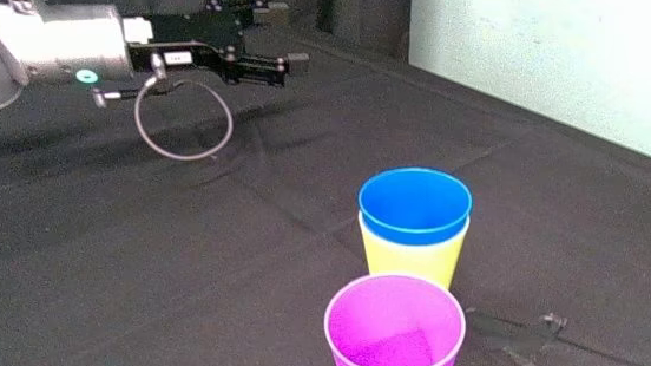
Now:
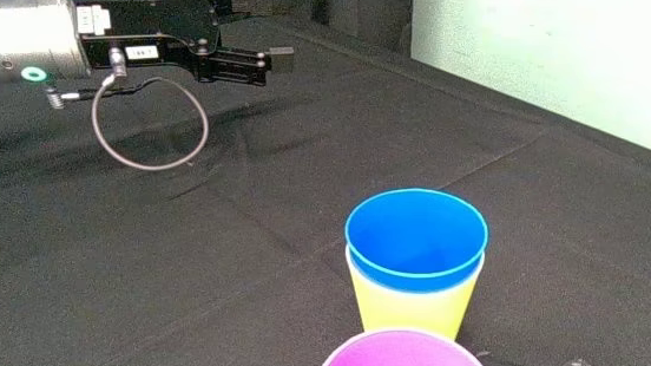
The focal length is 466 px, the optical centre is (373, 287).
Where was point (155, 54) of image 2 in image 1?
[189, 60]
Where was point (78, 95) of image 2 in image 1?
[119, 94]
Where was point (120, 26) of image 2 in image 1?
[160, 35]
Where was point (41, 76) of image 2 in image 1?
[93, 78]
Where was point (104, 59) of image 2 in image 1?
[146, 64]
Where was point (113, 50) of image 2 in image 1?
[154, 55]
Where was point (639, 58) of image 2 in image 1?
[619, 65]
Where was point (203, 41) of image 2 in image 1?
[231, 49]
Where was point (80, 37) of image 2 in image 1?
[128, 45]
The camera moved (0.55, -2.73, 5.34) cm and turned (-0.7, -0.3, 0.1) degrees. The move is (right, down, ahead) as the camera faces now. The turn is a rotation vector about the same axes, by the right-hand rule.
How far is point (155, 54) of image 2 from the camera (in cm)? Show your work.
Same point in image 1: (189, 60)
Lens distortion: small
Without the rotation = (189, 60) rotated by (0.7, 0.3, -0.1) degrees = (190, 54)
Shift in x = 190 - 155 = 35 px
Pixels from centre = 190 - 373 = -183 px
Depth = (focal length * move right - pixels from centre * move ahead) / shift = (466 * 0.55 - (-183) * 5.34) / 35 = (256.3 - (-977.22)) / 35 = 1233.52 / 35 = 35.2 cm
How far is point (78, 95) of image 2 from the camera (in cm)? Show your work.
Same point in image 1: (119, 94)
Lens distortion: small
Without the rotation = (119, 94) rotated by (0.7, 0.3, -0.1) degrees = (121, 88)
Shift in x = 121 - 78 = 43 px
Pixels from centre = 121 - 373 = -252 px
Depth = (focal length * move right - pixels from centre * move ahead) / shift = (466 * 0.55 - (-252) * 5.34) / 43 = (256.3 - (-1345.68)) / 43 = 1601.98 / 43 = 37.3 cm
